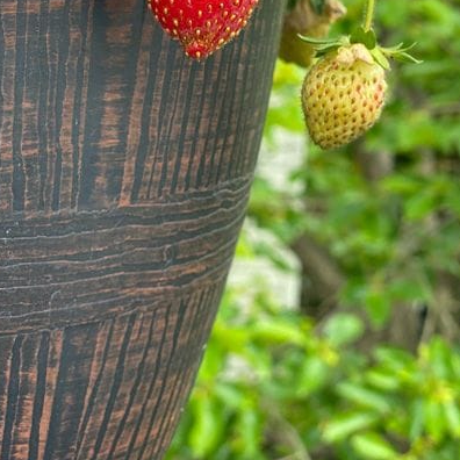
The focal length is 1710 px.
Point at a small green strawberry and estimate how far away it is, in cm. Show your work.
Location: (343, 95)
Edge pixels: (323, 148), (363, 43)
Size in the image = √((363 − 323)² + (148 − 43)²) = 112 px
Physical size ≈ 2.6 cm
Distance = focal length × physical size ÷ size in the image = 1710 × 2.6 ÷ 112 = 39.7 cm
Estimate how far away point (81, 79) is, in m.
0.374
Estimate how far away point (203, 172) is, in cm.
40.4
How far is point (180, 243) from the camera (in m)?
0.406
